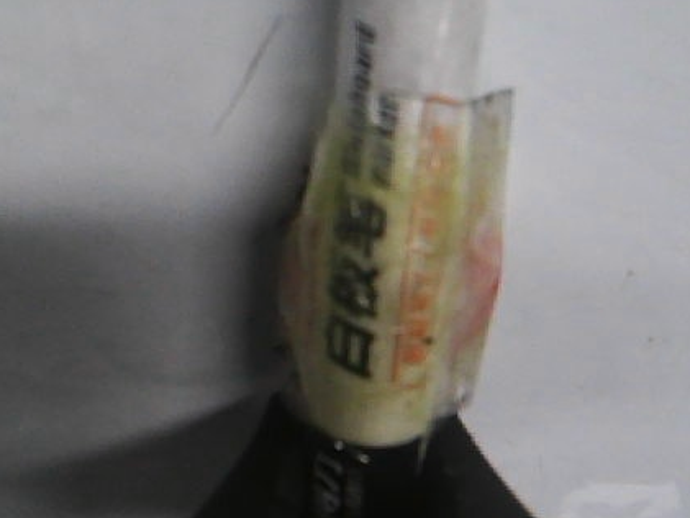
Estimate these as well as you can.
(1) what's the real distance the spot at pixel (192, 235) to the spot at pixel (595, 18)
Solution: 6.0 centimetres
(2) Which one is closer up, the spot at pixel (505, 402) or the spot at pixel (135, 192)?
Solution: The spot at pixel (135, 192)
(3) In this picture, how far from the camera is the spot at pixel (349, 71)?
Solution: 8.0 centimetres
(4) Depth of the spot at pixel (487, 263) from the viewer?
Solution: 10.3 centimetres
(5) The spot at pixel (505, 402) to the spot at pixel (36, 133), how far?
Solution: 8.1 centimetres
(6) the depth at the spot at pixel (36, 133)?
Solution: 10.2 centimetres
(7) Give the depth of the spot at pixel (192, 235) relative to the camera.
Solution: 11.1 centimetres
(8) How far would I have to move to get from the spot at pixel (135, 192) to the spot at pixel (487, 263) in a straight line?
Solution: 4.7 centimetres
